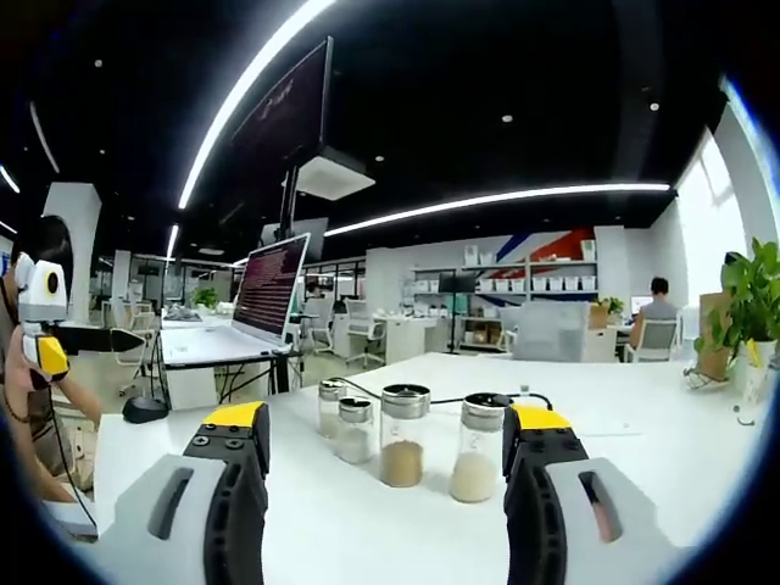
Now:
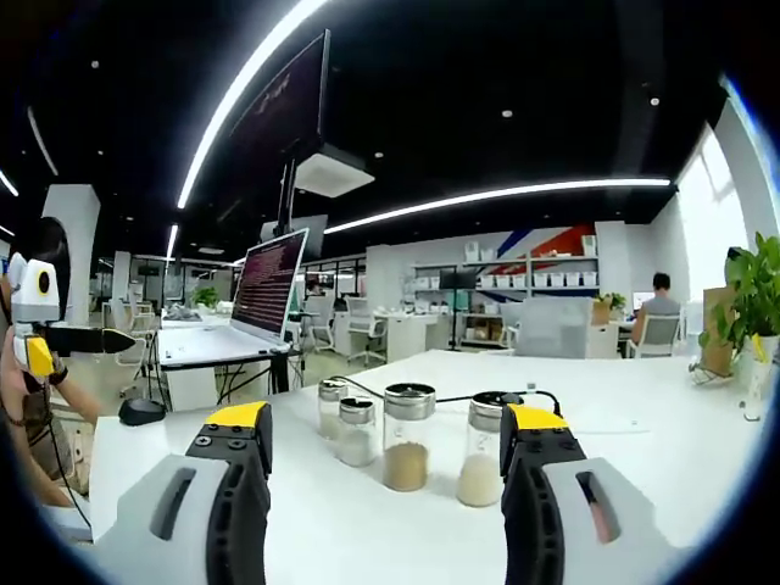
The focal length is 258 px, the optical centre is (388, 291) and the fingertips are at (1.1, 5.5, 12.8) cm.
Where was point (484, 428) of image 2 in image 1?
[476, 427]
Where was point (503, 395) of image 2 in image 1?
[495, 396]
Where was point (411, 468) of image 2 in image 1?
[407, 465]
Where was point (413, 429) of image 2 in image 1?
[409, 428]
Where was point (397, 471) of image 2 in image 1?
[394, 468]
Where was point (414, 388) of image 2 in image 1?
[411, 389]
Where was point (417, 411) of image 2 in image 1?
[412, 410]
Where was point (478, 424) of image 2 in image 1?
[470, 424]
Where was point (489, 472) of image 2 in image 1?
[481, 469]
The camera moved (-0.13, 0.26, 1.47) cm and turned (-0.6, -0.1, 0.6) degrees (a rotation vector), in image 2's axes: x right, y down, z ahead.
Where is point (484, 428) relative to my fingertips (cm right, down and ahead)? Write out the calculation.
Same point in image 1: (476, 427)
Lens distortion: too large to triangulate
Depth by eye ≈ 19.7 cm
Right of the camera ≈ 8.7 cm
Down from the camera ≈ 12.4 cm
Offset = (right, down, depth) − fingertips = (8.7, 12.4, 19.7) − (1.1, 5.5, 12.8) = (7.6, 6.9, 6.9) cm
Between the fingers? no
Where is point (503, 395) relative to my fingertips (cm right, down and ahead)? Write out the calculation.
Same point in image 1: (495, 396)
Lens distortion: too large to triangulate
Depth by eye ≈ 22.4 cm
Right of the camera ≈ 11.6 cm
Down from the camera ≈ 10.4 cm
Offset = (right, down, depth) − fingertips = (11.6, 10.4, 22.4) − (1.1, 5.5, 12.8) = (10.5, 4.9, 9.6) cm
Between the fingers? no
